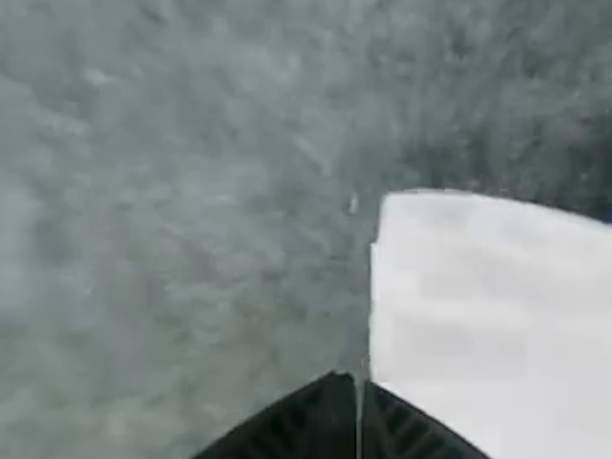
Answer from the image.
What distance separates the spot at pixel (203, 299) from the camera? (in cm)
17.8
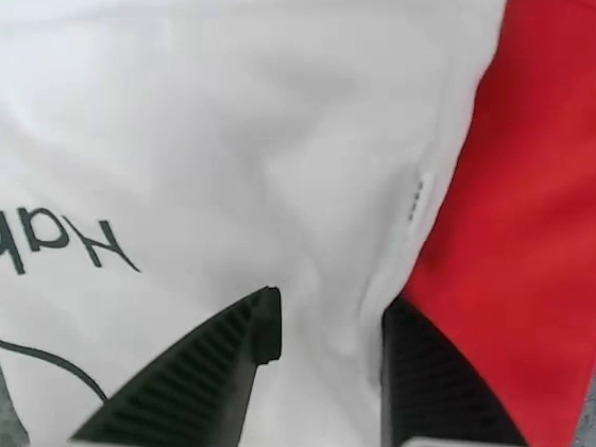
What distance separates the spot at pixel (98, 177) from the camera? (in cm)
14.1
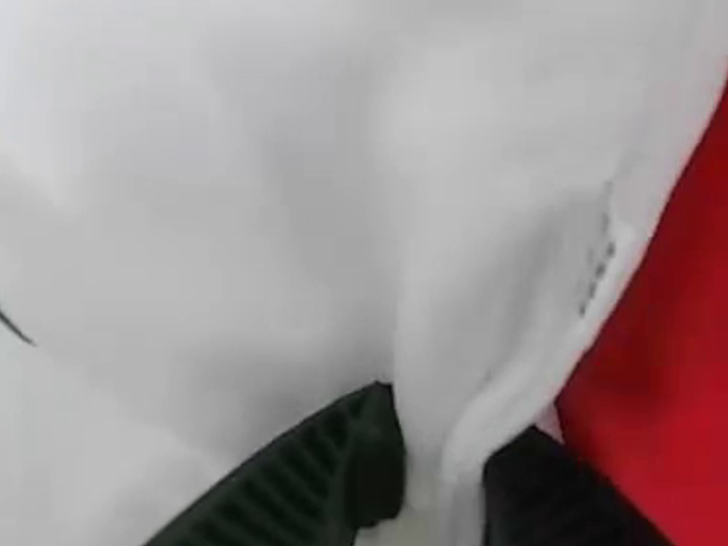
What distance separates the white shirt near (226, 53) from the camera? (in cm)
13.0
